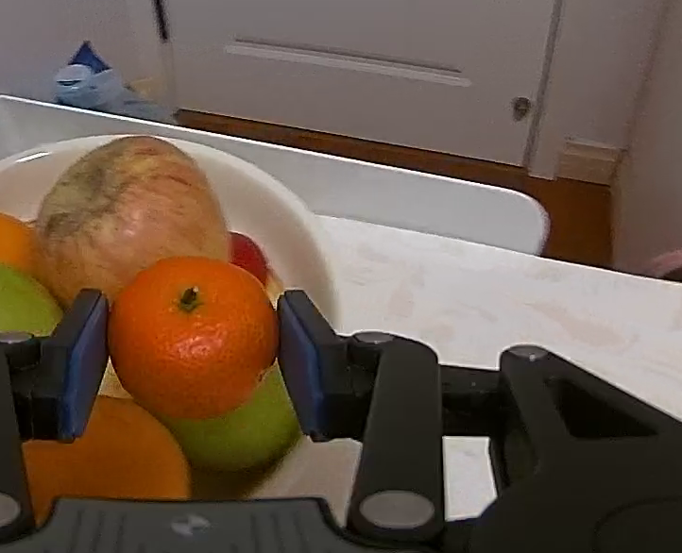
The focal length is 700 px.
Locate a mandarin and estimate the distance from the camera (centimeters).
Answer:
(193, 336), 12.5 centimeters

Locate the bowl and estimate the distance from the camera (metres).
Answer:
(301, 221), 0.278 metres

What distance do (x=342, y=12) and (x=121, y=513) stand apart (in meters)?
1.248

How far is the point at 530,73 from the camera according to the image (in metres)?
1.216

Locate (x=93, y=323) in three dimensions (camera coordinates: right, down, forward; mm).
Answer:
(-42, 9, 118)

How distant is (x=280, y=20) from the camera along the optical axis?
124.9 cm

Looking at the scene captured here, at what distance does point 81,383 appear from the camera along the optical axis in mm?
103

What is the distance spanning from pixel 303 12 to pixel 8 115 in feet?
3.281

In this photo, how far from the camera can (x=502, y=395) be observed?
0.097m

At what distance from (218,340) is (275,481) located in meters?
0.101

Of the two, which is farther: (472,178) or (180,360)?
(472,178)

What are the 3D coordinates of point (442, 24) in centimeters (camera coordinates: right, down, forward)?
(19.0, -43.2, 117.9)

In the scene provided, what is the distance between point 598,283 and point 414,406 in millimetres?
238

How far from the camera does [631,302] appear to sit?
29.3cm

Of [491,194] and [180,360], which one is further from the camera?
[491,194]

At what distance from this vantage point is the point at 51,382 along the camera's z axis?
0.313 ft

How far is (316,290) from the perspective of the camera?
0.878ft

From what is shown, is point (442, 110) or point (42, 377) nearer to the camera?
point (42, 377)

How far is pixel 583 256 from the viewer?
127.9 cm
